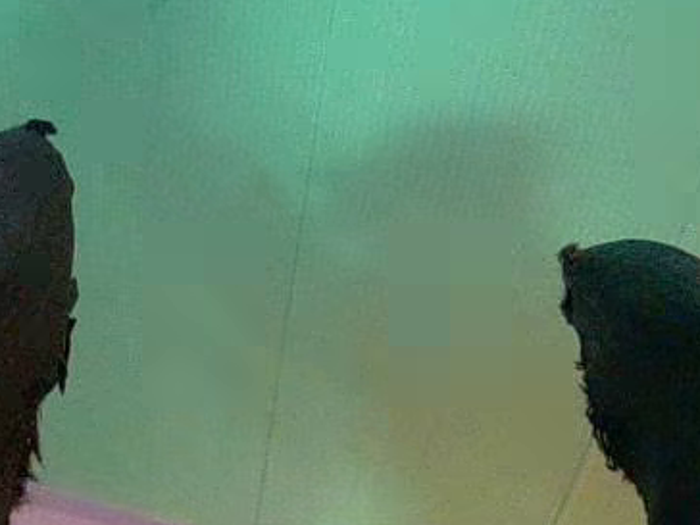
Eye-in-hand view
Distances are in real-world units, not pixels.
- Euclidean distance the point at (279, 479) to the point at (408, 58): 19 centimeters
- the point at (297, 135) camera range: 26 centimeters
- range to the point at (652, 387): 9 centimeters
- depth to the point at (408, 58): 24 centimeters
